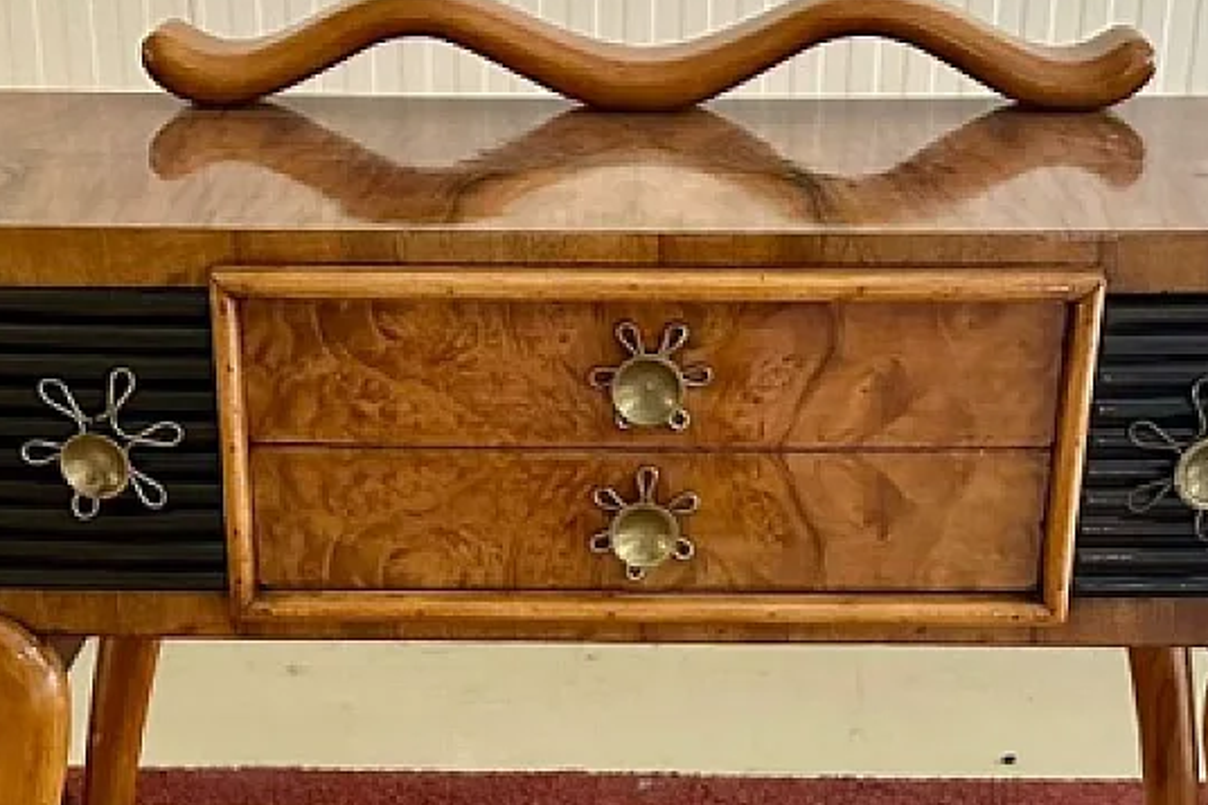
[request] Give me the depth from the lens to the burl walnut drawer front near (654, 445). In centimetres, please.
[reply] 208.4 cm
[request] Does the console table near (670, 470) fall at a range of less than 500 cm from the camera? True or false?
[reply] True
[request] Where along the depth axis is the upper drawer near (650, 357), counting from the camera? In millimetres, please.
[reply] 2049 mm
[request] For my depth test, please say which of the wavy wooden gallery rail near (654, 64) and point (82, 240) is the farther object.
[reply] The wavy wooden gallery rail near (654, 64)
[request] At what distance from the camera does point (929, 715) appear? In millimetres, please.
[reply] 3548 mm
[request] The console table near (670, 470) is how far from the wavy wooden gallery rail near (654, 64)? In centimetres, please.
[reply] 41.8 cm
